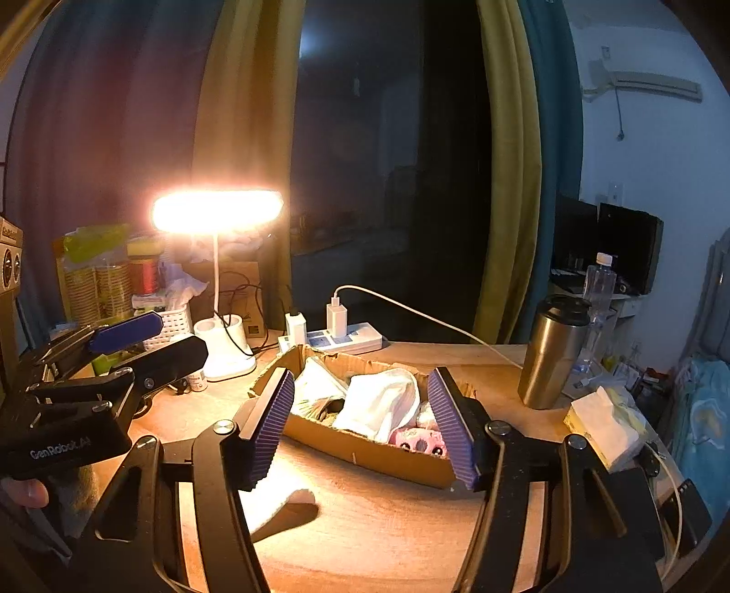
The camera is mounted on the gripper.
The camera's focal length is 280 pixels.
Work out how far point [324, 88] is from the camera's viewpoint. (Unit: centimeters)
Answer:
72.9
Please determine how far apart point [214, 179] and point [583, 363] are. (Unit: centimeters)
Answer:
86.8
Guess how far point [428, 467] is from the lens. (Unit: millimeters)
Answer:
236
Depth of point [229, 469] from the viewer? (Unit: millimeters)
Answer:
60
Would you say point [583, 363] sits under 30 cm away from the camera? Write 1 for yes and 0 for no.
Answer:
0
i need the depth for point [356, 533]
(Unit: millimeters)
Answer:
202
